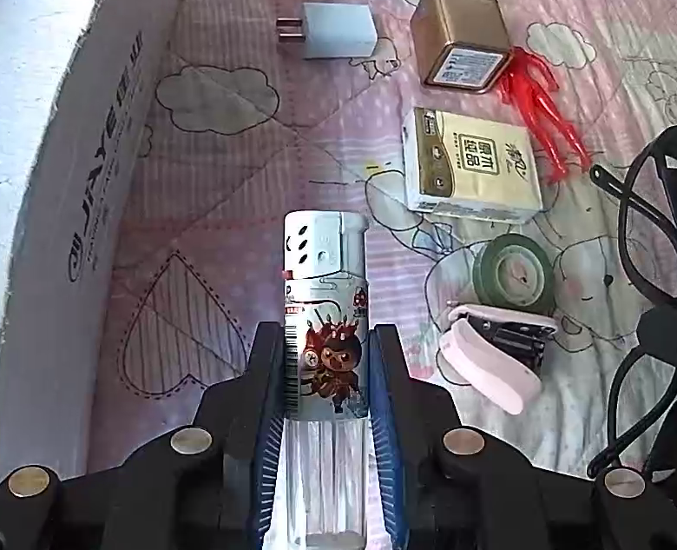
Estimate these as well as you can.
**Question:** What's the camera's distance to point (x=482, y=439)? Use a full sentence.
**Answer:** The depth of point (x=482, y=439) is 8.4 centimeters.

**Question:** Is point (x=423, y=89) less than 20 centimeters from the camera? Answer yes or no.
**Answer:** No.

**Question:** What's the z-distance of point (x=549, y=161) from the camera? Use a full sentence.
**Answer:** The range from the camera to point (x=549, y=161) is 31.5 centimeters.

